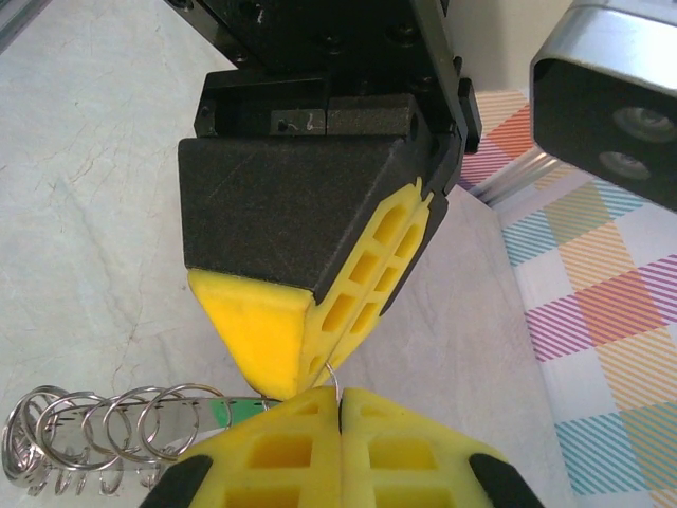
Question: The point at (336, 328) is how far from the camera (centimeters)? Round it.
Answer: Close to 10 cm.

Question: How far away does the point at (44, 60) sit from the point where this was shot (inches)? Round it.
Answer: The camera is 13 in from the point at (44, 60).

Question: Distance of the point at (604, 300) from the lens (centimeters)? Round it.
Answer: It's roughly 59 cm from the lens.

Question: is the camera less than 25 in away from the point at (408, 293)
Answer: Yes

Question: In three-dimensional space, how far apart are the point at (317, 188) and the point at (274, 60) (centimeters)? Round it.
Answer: Best guess: 3 cm.

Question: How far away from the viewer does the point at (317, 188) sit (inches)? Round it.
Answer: Looks like 3 in.

